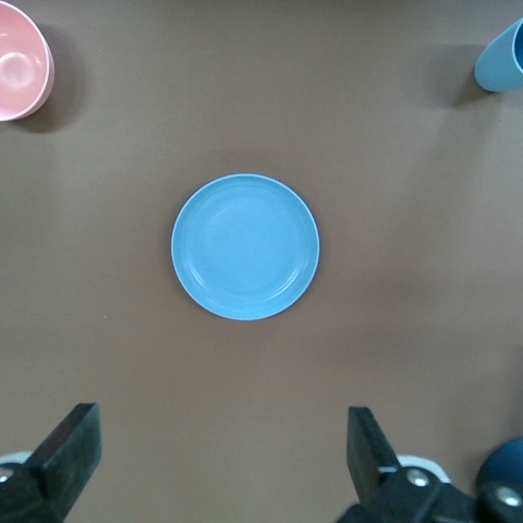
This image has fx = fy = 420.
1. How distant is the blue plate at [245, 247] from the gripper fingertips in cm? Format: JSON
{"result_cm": 43.1}
